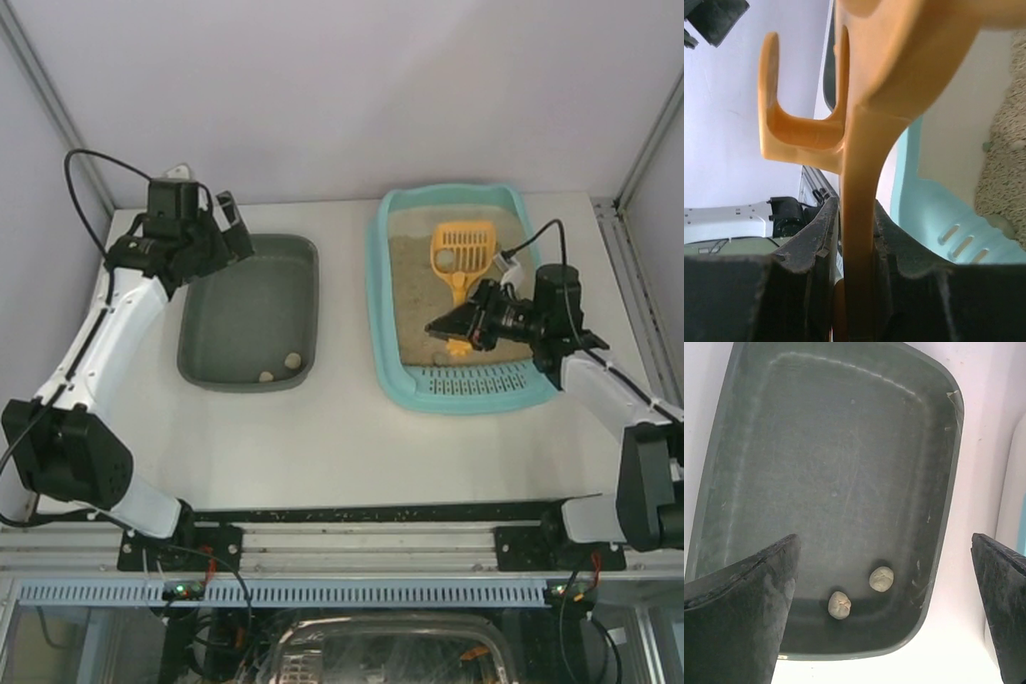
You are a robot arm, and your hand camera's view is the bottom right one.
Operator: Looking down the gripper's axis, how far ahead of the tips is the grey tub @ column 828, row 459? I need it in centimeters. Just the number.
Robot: 19.3
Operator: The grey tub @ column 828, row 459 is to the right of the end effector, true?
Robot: No
